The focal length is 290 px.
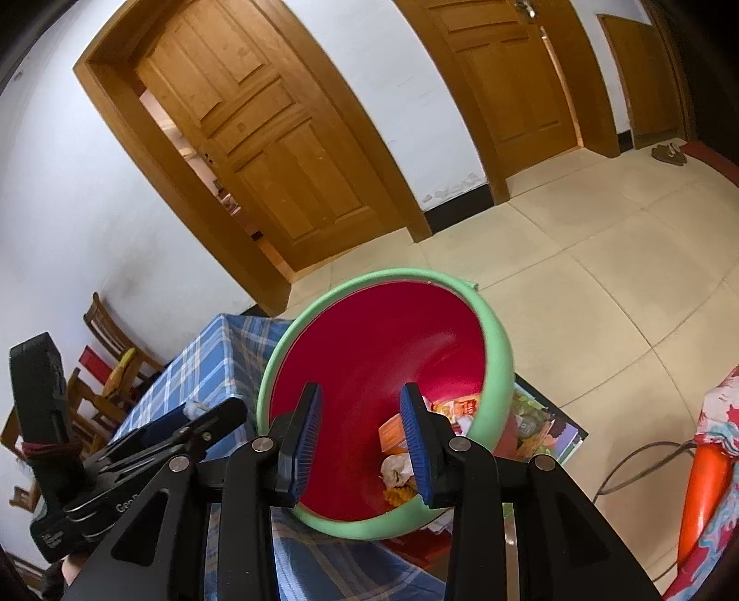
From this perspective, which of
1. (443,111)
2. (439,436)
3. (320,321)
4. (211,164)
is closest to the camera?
(439,436)

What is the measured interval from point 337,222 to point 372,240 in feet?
0.73

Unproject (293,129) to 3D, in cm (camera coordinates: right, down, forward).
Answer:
(-33.8, -91.3, 115.2)

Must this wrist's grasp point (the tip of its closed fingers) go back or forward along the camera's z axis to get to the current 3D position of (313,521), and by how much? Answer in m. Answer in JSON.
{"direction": "forward", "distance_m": 0.035}

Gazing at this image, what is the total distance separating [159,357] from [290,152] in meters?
1.71

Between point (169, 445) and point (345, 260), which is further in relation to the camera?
point (345, 260)

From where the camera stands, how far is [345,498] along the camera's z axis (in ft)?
0.88

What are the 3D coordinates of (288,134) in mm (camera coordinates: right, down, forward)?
(-371, -899, 1176)

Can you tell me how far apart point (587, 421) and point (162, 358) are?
2408mm

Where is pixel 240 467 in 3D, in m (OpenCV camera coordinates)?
(-0.035, 0.043, 0.067)

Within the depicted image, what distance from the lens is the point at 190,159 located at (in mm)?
1264

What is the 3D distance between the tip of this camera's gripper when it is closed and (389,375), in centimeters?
26.4

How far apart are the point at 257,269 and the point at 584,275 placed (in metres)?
1.51

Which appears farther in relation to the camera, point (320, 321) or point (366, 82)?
point (366, 82)

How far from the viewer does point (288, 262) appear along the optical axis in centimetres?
175.7

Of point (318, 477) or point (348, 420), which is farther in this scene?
point (348, 420)

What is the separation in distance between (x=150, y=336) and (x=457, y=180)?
2.13 m

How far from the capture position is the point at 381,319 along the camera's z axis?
325 mm

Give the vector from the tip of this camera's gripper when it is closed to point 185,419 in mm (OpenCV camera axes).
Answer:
(-147, 49, 63)

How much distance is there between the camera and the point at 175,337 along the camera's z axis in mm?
1642

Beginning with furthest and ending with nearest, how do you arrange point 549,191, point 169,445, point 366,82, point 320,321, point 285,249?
point 285,249, point 549,191, point 366,82, point 320,321, point 169,445

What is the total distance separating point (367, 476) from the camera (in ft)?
1.10

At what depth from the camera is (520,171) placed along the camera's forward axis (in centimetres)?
131.2

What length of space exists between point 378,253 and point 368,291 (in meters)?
1.18

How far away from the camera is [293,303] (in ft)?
5.16

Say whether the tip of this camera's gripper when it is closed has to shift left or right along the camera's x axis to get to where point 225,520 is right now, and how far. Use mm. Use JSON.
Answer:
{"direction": "left", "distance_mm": 34}

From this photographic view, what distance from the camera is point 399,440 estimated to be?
14.25 inches
